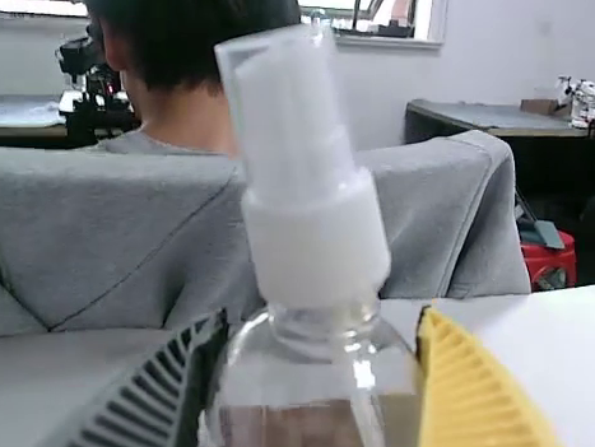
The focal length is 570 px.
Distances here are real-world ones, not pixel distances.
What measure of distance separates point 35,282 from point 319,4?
206.8 centimetres

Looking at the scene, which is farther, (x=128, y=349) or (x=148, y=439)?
(x=128, y=349)

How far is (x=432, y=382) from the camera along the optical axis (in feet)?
0.328

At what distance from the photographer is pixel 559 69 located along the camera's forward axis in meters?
2.488

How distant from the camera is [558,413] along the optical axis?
425mm

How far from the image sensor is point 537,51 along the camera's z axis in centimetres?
245.0

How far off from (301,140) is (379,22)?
2.396m

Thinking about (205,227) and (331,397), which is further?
(205,227)

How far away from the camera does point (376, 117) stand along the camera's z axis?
239.1cm

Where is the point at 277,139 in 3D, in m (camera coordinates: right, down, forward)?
(-0.003, -0.013, 0.089)

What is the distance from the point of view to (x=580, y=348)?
51.2 centimetres

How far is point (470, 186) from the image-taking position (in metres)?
0.474

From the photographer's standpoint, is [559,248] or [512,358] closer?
[512,358]

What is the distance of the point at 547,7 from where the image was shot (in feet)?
7.882

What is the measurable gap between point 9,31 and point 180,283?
185.9 cm

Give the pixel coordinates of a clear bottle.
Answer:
[308, 417]

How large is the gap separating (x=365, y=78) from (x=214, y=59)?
76.21 inches

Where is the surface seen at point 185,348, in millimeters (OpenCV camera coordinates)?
(-20, 23, 105)
